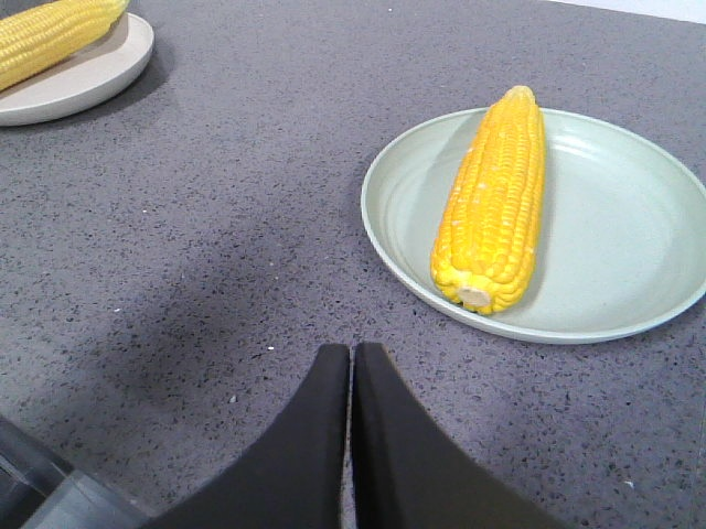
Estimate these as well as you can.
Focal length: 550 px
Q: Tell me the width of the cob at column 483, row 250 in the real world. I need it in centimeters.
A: 4.8 centimeters
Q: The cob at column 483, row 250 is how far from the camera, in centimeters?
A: 27.1 centimeters
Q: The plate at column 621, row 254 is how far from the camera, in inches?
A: 12.5 inches
